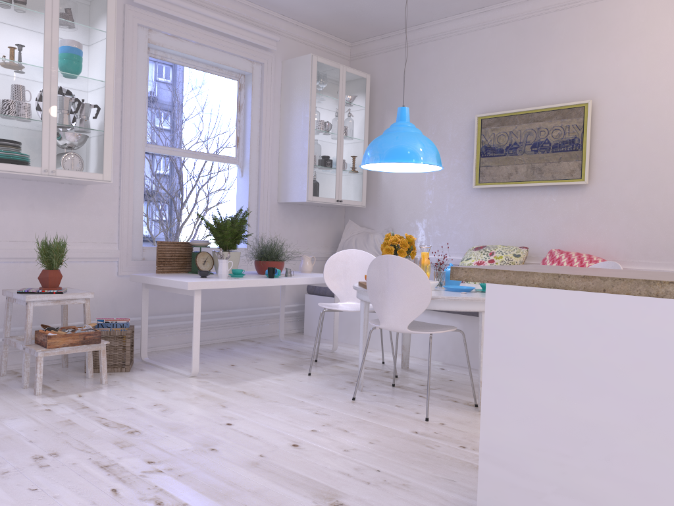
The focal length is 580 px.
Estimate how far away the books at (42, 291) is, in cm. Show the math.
Endpoints: (17, 291), (67, 291)
Actual span ≈ 30.2 cm
Span in the image = 67 - 17 = 50 px
Depth = focal length · actual span / span in the image = 580 · 30.2 / 50 = 350.3 cm
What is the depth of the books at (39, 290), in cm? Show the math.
Endpoints: (17, 290), (67, 290)
Actual span ≈ 30.2 cm
Span in the image = 67 - 17 = 50 px
Depth = focal length · actual span / span in the image = 580 · 30.2 / 50 = 350.3 cm
